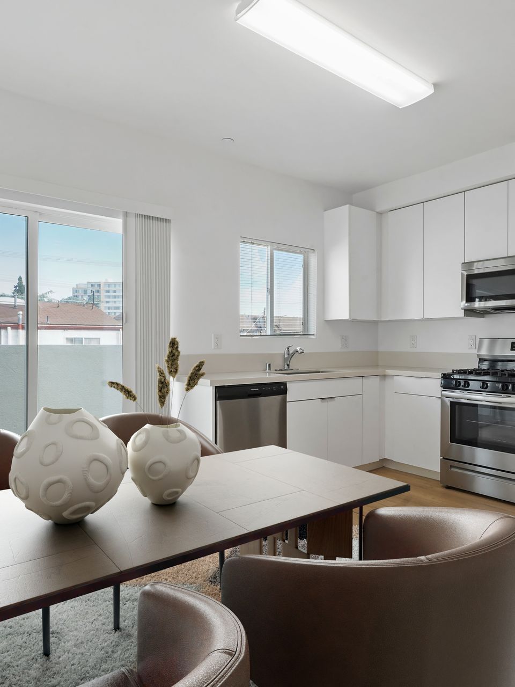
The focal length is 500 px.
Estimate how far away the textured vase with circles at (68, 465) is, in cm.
117.9
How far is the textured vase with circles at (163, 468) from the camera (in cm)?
135.8
